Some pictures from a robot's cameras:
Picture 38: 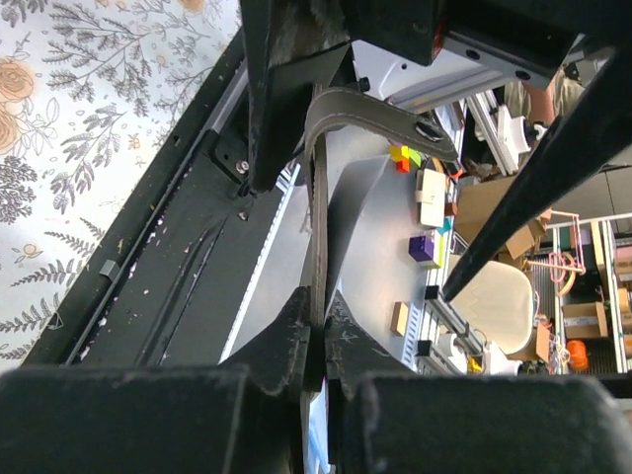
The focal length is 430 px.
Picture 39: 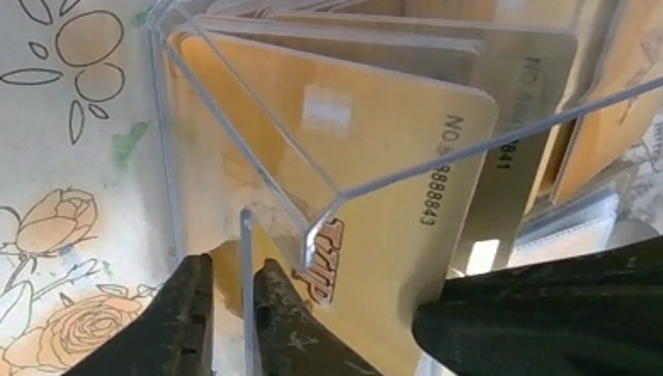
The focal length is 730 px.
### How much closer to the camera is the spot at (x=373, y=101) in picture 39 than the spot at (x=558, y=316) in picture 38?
3.407 m

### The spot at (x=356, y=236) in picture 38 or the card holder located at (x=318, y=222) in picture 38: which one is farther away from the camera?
the spot at (x=356, y=236) in picture 38

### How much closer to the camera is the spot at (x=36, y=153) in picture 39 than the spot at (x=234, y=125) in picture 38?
0.332 m

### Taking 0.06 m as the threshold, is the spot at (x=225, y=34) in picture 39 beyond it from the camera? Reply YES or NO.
YES

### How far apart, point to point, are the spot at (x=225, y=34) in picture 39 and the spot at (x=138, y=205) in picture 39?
0.052 m

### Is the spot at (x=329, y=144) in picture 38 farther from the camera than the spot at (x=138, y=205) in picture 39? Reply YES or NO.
YES

